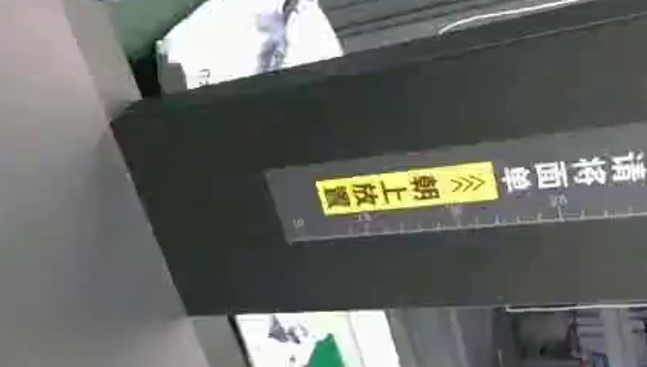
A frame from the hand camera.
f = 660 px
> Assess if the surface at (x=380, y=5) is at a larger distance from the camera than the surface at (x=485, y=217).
Yes.
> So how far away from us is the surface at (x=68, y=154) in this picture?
35 centimetres.
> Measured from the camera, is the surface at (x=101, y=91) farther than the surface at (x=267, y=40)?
No.
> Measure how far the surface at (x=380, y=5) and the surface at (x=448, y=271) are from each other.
258 centimetres.
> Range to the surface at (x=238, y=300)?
42 centimetres.
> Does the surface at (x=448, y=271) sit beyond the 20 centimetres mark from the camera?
Yes.
